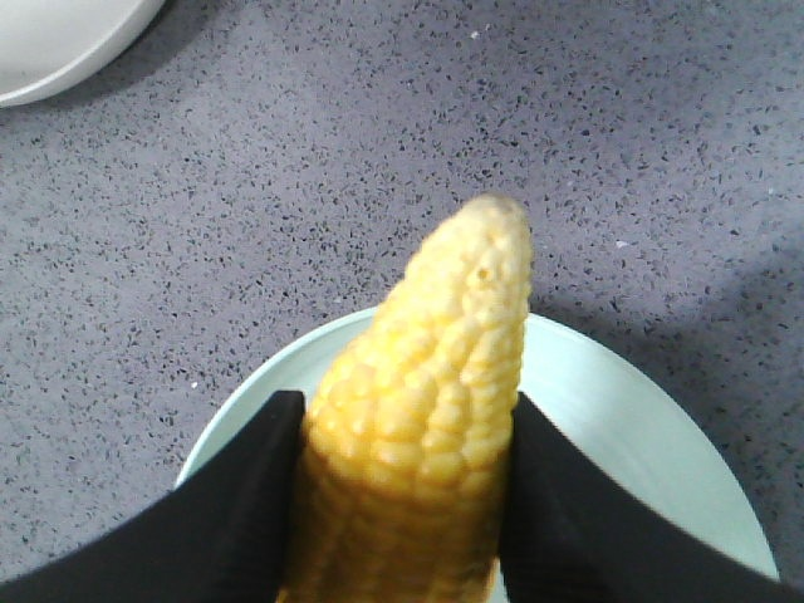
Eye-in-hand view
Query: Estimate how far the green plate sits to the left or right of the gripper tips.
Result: right 0.065 meters
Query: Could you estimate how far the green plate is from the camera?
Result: about 0.197 meters
